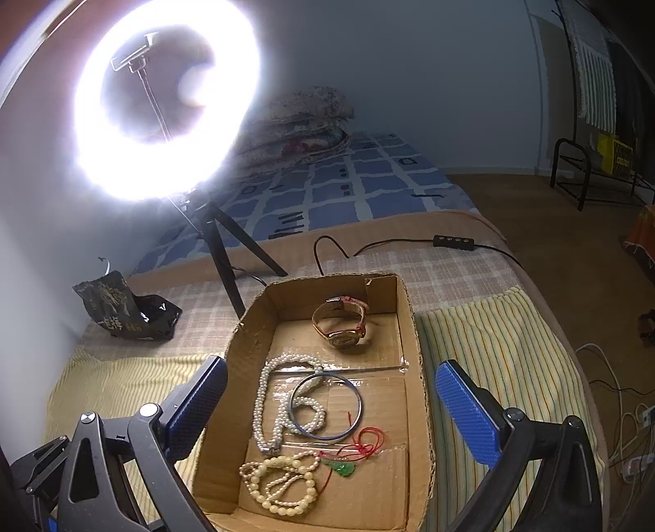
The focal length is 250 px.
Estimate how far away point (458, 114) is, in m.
1.141
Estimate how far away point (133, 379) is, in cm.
29.5
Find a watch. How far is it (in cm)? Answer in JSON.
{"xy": [348, 337], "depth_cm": 26.0}
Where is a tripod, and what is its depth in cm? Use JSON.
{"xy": [201, 206], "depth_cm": 29.0}
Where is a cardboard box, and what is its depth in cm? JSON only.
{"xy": [387, 492], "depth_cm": 15.3}
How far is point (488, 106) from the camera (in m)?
1.056
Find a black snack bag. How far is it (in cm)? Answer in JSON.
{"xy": [130, 316], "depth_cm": 32.0}
